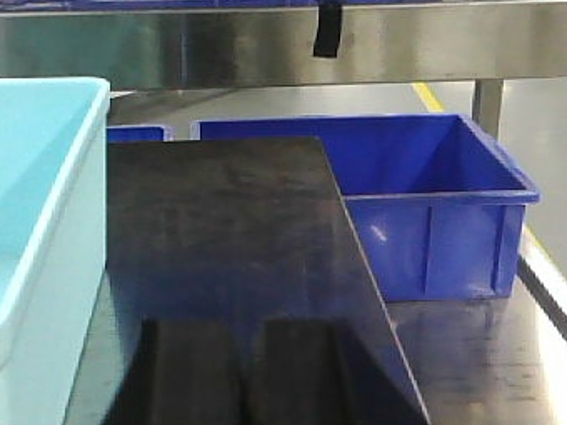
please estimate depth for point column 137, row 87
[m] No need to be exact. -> around 0.60 m
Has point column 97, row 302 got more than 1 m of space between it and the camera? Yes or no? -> no
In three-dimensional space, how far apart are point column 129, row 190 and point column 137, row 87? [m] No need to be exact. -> around 0.09 m
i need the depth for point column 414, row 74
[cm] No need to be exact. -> around 61 cm
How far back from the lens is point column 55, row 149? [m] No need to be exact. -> around 0.43 m
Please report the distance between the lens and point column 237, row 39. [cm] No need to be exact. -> around 59 cm
